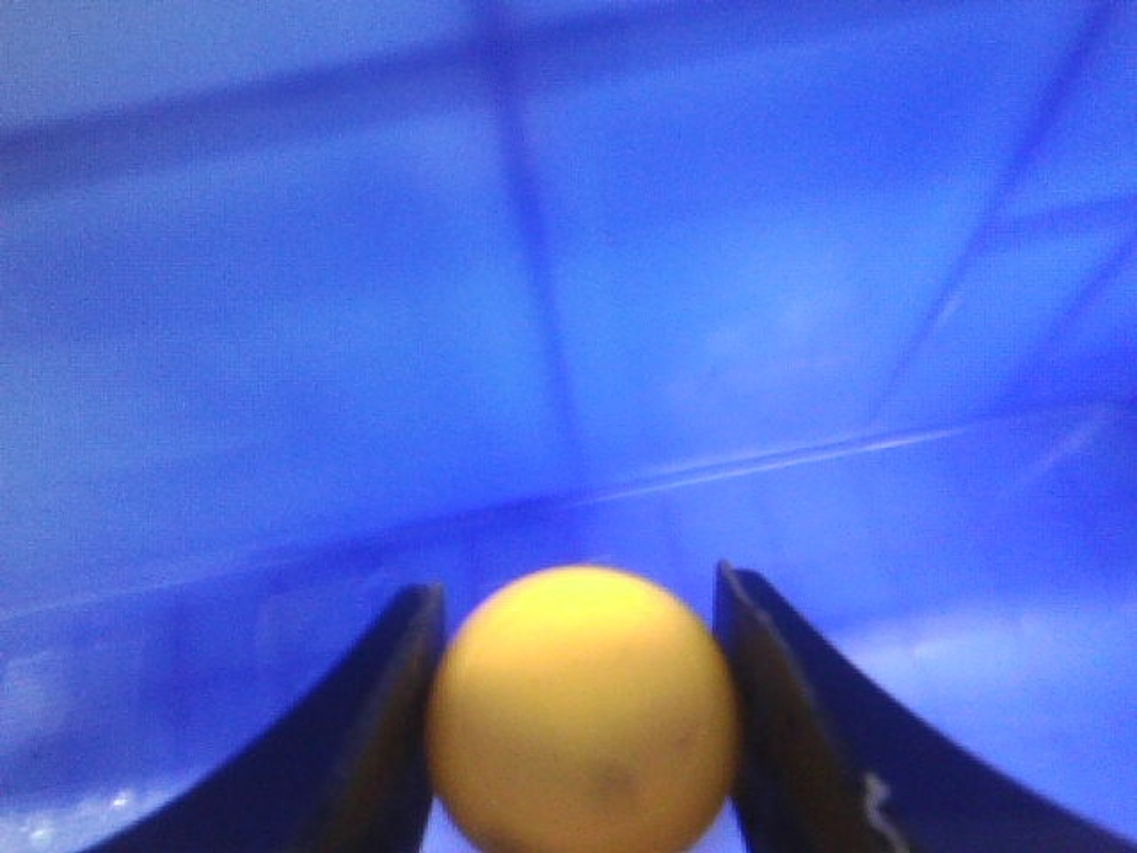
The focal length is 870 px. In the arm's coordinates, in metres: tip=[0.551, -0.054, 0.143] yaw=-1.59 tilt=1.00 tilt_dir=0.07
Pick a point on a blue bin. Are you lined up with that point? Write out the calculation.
Blue bin: pixel (571, 267)
Spot straight below the gripper: (580, 644)
Offset right in the picture ≈ 0.004 m
Offset up in the picture ≈ 0.041 m
Picture right, in the arm's axes = (cos(yaw), sin(yaw)) = (cos(-1.59), sin(-1.59)) = (-0.019, -1.000)
Picture up, in the arm's axes = (-sin(yaw), cos(yaw)) = (1.000, -0.019)
Move = offset right × picture right + offset up × picture up = 0.004 × (-0.019, -1.000) + 0.041 × (1.000, -0.019) = (0.041, -0.005) m
Goal = tip + move = (0.551, -0.054) + (0.041, -0.005) = (0.592, -0.059) m
Length of the move = √(0.041² + (-0.005)²) = 0.041 m
Lined up (within 0.02 m)? 0.041 ≥ 0.02, so no
